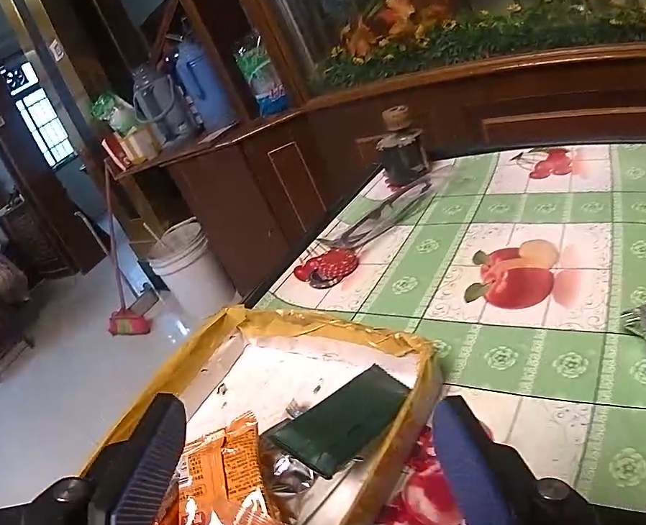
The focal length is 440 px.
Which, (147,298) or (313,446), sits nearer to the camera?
(313,446)

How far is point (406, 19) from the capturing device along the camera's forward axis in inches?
42.40

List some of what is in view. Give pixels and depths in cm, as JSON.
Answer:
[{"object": "dark green packet", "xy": [352, 423], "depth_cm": 24.3}]

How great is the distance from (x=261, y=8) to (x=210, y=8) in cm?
25.5

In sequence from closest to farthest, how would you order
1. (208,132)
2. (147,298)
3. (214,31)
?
(214,31) → (208,132) → (147,298)

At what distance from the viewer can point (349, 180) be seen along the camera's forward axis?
1477 millimetres

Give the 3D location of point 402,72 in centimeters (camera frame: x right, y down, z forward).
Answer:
(23.1, -54.6, 118.0)

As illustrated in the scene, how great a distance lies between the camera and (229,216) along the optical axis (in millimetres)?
1635

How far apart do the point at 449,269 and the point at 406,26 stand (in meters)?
0.984

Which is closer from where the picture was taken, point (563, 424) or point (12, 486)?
point (563, 424)

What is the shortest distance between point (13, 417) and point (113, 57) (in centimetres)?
200.7

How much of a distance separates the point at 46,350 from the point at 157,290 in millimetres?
939

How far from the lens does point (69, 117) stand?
189.1 centimetres

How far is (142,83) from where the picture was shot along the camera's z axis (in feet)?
4.862

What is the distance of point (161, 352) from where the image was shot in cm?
188.9

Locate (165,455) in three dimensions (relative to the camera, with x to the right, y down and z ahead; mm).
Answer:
(-38, 46, 94)

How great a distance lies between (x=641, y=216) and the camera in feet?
1.056

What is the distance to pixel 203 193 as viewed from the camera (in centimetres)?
161.9
